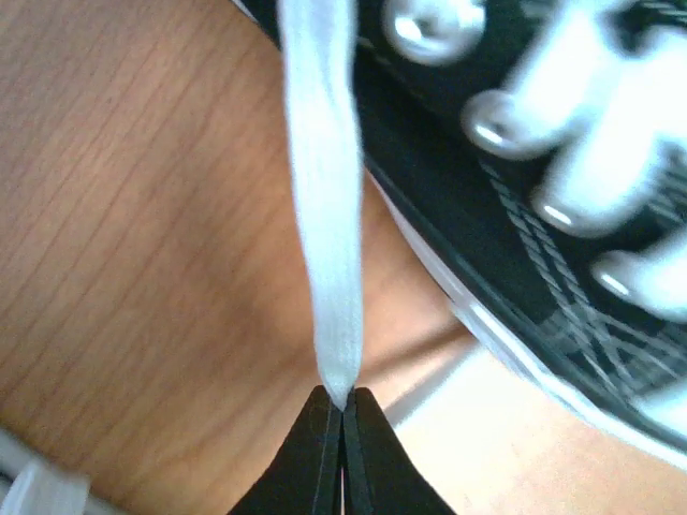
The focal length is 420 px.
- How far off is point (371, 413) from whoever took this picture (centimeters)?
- 7.7 centimeters.
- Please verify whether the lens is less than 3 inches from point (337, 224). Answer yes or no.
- No.
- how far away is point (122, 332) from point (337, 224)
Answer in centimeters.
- 6.0 centimeters.
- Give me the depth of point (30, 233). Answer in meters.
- 0.099 meters.
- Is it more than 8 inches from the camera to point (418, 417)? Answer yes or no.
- No.
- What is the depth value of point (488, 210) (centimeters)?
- 6.6 centimeters.
